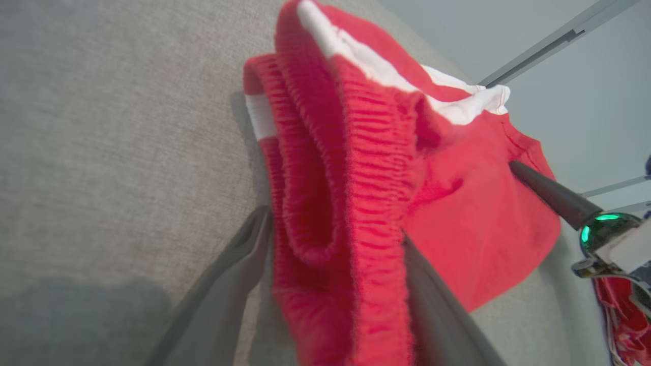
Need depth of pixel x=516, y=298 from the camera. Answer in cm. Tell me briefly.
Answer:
Close to 18.5 centimeters.
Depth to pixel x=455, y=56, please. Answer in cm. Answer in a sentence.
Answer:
The depth is 62.8 centimeters.
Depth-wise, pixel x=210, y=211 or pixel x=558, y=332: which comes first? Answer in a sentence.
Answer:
It looks like pixel x=210, y=211 is nearer.
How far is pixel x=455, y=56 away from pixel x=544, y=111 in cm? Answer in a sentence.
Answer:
It comes to 39.9 centimeters.
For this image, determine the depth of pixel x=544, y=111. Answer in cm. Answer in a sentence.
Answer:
Pixel x=544, y=111 sits about 76.5 centimeters away.
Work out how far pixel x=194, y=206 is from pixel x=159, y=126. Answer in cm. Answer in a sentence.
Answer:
My estimate is 3.1 centimeters.
